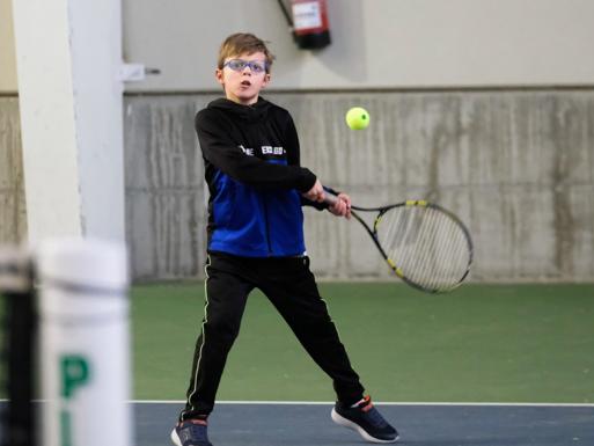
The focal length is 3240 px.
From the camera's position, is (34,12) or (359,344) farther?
(34,12)

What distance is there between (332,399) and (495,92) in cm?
929

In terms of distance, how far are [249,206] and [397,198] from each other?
1203 centimetres

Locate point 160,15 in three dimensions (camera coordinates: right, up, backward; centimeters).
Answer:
(-96, 146, -2278)

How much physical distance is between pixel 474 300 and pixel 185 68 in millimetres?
3302

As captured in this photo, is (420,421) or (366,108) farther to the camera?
(366,108)

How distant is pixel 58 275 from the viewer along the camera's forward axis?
192 inches

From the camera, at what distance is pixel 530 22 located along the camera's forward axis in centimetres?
2231

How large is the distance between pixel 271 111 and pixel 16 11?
422 inches

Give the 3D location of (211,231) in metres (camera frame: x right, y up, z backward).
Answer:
(-0.29, -0.03, -11.05)

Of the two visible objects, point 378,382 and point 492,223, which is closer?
point 378,382

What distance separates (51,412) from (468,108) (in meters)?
17.7

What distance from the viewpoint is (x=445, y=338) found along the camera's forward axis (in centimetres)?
1734

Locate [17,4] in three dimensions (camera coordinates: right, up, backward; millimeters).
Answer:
(-1852, 1452, -21483)

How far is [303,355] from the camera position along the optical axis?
1618 centimetres

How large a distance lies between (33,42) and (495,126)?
3.41 meters

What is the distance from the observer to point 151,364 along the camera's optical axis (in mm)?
15674

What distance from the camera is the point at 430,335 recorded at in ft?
57.8

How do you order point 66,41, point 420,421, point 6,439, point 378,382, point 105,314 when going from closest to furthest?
point 105,314
point 6,439
point 420,421
point 378,382
point 66,41

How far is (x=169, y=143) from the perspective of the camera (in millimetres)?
23183

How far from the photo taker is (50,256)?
16.1ft

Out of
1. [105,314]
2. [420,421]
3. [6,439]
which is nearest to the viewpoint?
[105,314]

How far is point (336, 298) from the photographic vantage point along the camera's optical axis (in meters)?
21.1
